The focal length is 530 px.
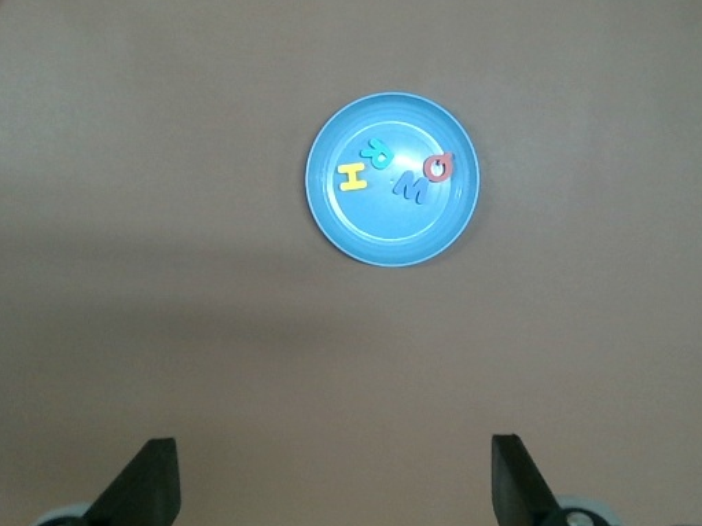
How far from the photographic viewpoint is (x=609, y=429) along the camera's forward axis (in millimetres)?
652

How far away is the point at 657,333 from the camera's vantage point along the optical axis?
63.4 centimetres

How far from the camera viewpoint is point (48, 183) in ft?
2.107

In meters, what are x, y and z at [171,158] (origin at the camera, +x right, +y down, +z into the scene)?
(-0.213, -0.124, 0.633)

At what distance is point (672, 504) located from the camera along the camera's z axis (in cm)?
66.1

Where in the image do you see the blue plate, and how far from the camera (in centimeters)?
(394, 234), 62.7 centimeters

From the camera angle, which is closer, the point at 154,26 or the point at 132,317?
the point at 154,26

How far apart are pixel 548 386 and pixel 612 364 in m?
0.082

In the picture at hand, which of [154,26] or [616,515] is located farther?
[616,515]

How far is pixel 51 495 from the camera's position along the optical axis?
69.3cm

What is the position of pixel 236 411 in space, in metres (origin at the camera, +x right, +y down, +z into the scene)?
(-0.141, 0.184, 0.668)

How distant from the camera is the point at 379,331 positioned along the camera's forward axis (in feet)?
2.127

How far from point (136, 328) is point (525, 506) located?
62.4 centimetres

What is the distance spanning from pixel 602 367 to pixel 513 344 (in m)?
0.115

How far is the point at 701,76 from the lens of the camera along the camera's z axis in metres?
0.594

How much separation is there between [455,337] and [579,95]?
32.1cm

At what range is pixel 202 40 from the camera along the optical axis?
2.016ft
